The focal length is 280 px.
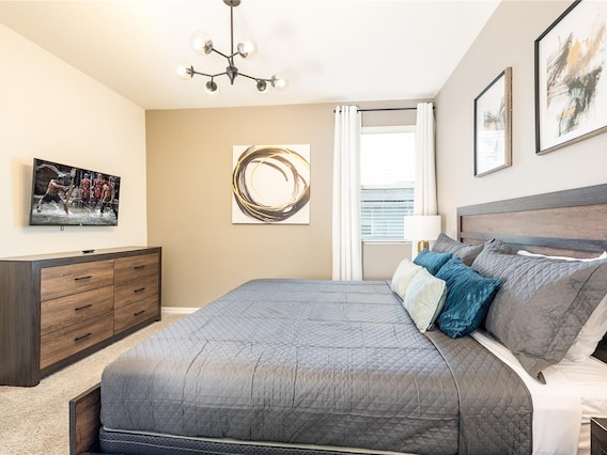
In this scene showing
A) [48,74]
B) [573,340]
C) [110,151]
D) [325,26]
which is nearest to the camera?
[573,340]

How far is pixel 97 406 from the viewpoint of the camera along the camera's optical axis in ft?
3.80

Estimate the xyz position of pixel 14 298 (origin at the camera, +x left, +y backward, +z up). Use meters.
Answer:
(2.10, -2.15, -0.52)

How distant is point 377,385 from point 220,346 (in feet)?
2.23

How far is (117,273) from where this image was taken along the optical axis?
295cm

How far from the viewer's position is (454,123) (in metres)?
2.72

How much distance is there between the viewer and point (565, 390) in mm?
899

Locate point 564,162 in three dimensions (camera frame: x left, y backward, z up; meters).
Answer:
(-1.28, -1.31, 0.32)

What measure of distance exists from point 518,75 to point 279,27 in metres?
1.72

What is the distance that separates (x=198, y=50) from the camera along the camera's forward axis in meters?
1.94

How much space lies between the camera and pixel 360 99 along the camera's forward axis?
11.3 ft

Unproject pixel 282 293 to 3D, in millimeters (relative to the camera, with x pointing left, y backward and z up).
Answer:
(159, -2241, -523)

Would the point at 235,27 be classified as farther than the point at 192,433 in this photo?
Yes

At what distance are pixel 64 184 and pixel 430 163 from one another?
12.3 feet

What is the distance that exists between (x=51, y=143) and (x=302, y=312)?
111 inches

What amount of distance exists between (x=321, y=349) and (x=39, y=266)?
227 centimetres

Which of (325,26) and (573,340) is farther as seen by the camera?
(325,26)

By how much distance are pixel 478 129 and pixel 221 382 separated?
2.48 metres

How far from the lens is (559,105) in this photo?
1.32 meters

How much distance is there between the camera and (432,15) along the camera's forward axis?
2.03 meters

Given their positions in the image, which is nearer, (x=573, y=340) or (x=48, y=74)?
(x=573, y=340)

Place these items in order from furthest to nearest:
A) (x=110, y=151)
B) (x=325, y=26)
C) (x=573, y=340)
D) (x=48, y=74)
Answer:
(x=110, y=151), (x=48, y=74), (x=325, y=26), (x=573, y=340)

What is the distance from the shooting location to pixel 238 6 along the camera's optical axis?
2.00m
